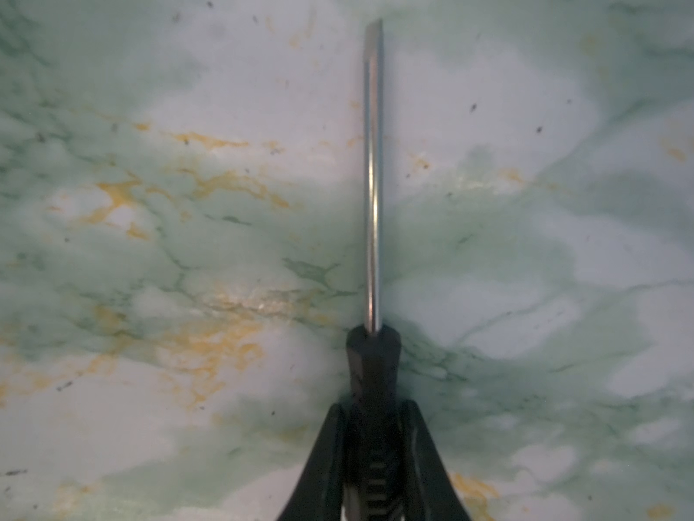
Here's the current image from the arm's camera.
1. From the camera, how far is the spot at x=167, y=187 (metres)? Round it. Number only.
0.08
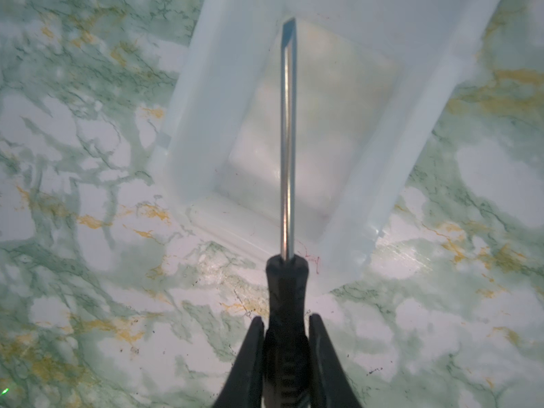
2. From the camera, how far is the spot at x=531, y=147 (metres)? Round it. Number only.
0.16
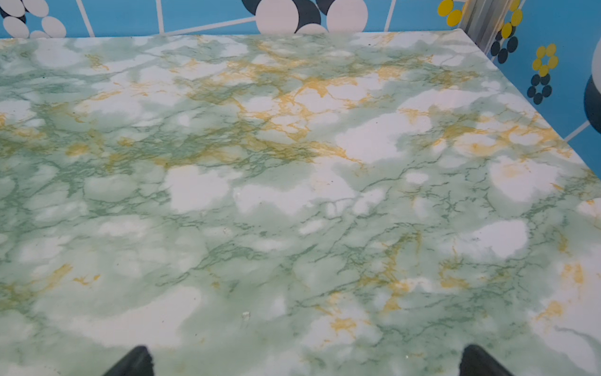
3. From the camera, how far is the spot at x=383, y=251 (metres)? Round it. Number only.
0.20
